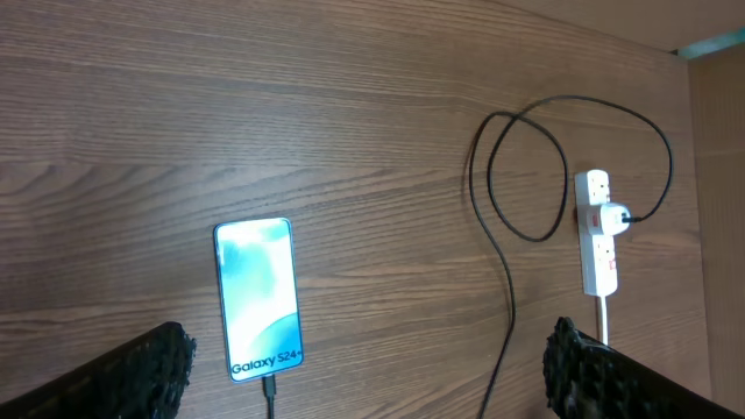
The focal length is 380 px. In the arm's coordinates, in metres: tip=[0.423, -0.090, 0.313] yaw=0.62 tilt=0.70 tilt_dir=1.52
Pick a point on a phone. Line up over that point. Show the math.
Phone: pixel (252, 242)
Where the gripper would land: (223, 264)
Error right in the picture ≈ 0.026 m
Error up in the picture ≈ 0.021 m
Picture right, in the arm's axes = (cos(yaw), sin(yaw)) = (cos(0.62), sin(0.62)) = (0.814, 0.581)
Picture up, in the arm's axes = (-sin(yaw), cos(yaw)) = (-0.581, 0.814)
Move = error right × picture right + error up × picture up = 0.026 × (0.814, 0.581) + 0.021 × (-0.581, 0.814) = (0.009, 0.032) m
Goal = tip + move = (0.423, -0.090) + (0.009, 0.032) = (0.432, -0.058) m
Length of the move = √(0.009² + 0.032²) = 0.033 m
Lined up before moving (within 0.02 m)? 0.033 ≥ 0.02, so no
